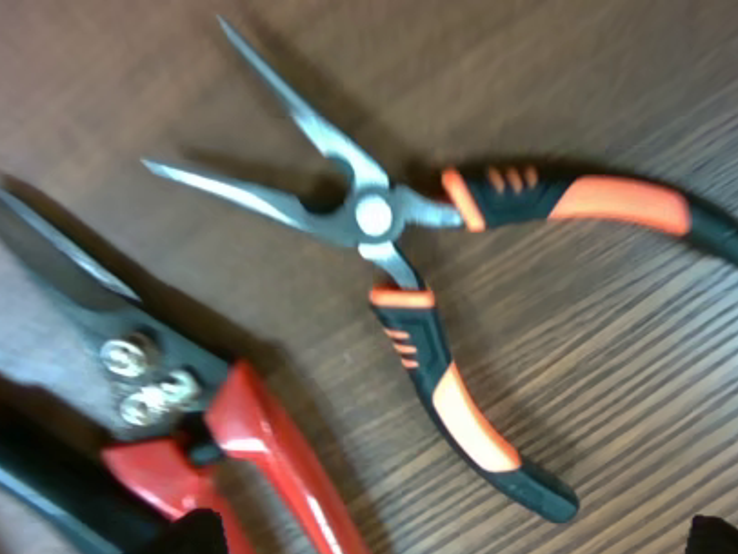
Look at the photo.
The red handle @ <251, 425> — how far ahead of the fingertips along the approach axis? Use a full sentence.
The remaining forward travel before the fingers are even with the red handle @ <251, 425> is 68 mm.

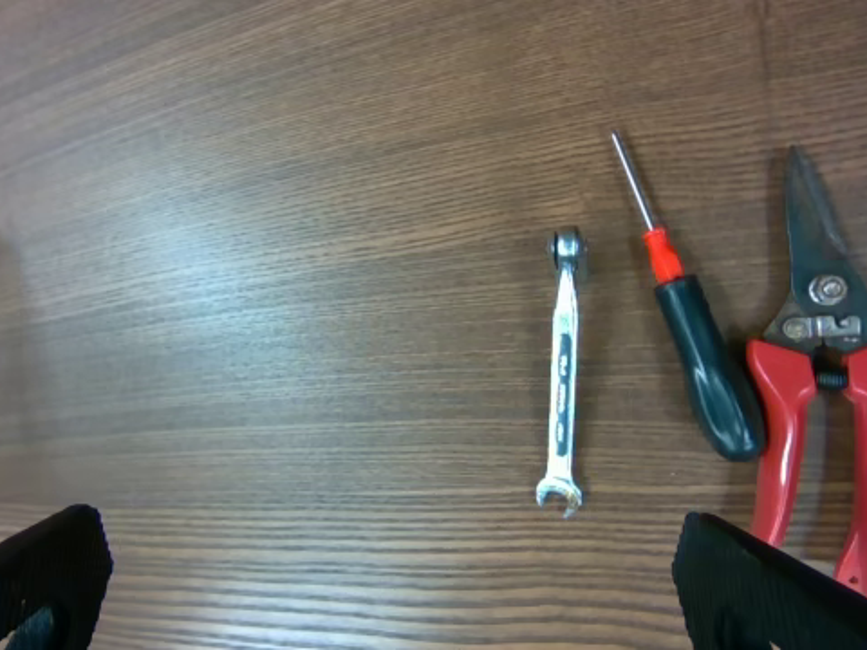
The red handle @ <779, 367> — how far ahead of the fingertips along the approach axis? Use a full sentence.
The remaining forward travel before the fingers are even with the red handle @ <779, 367> is 131 mm.

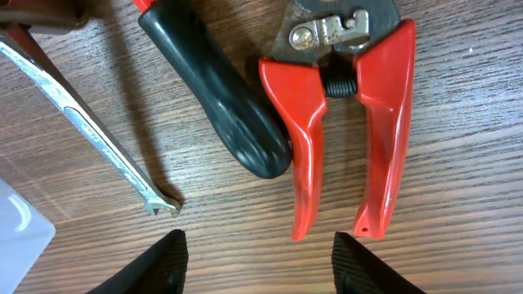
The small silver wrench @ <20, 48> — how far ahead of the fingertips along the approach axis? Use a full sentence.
The remaining forward travel before the fingers are even with the small silver wrench @ <20, 48> is 13 mm.

